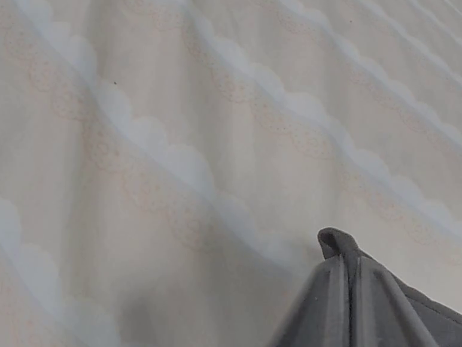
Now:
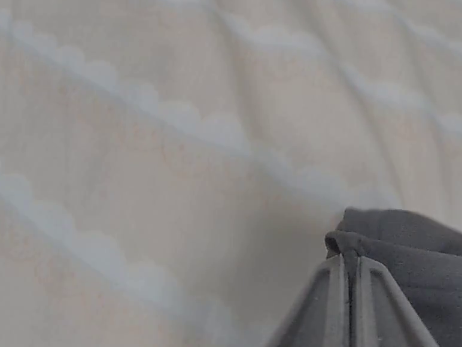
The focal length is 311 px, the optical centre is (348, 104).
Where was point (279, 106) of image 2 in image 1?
[124, 245]
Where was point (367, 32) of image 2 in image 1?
[284, 151]
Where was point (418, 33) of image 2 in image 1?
[354, 161]
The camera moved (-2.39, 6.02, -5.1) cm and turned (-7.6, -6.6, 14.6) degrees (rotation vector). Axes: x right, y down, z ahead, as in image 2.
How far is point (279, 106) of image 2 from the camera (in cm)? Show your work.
In image 1: (124, 245)
Lens distortion: too large to triangulate
Depth by eye ≈ 16.9 cm
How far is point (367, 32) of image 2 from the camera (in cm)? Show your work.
In image 1: (284, 151)
Lens distortion: small
Without the rotation = (284, 151) rotated by (7.6, 6.6, -14.6) degrees = (329, 119)
Disparity in y = 119 − 32 = 87 px
Pixels from centre = 119 − 104 = 15 px
Depth = (focal length × move down − pixels from centre × move ahead) ÷ disparity = (311 × 6.02 − 15 × (-5.1)) ÷ 87 = (1872.22 − (-76.5)) ÷ 87 = 1948.72 ÷ 87 = 22.4 cm
